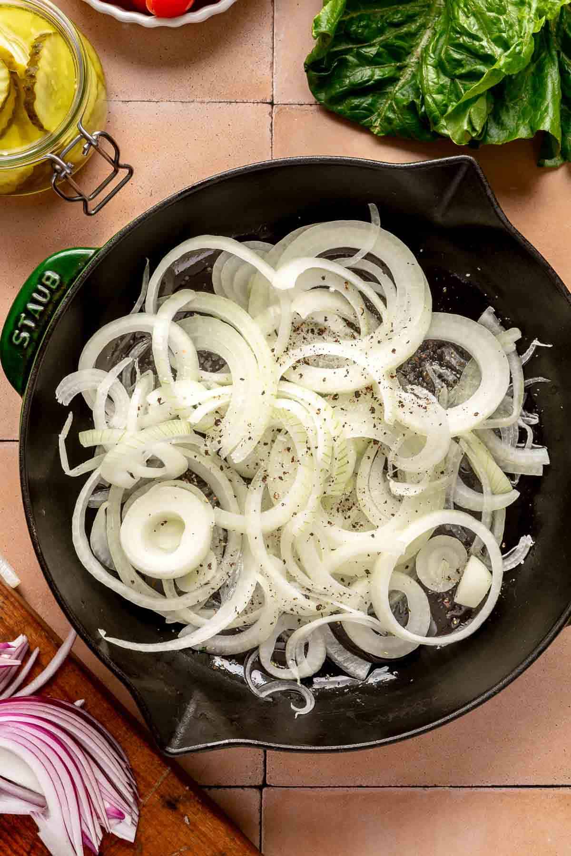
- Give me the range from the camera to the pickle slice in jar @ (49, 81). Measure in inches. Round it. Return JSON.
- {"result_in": 20}
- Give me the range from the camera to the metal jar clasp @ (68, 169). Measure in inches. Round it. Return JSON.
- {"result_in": 20}
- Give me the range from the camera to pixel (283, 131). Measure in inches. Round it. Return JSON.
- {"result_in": 22}
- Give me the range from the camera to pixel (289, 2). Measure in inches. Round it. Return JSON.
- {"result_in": 22}
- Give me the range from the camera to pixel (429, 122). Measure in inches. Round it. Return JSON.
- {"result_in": 22}
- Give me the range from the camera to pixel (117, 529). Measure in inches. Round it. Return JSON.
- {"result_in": 21}
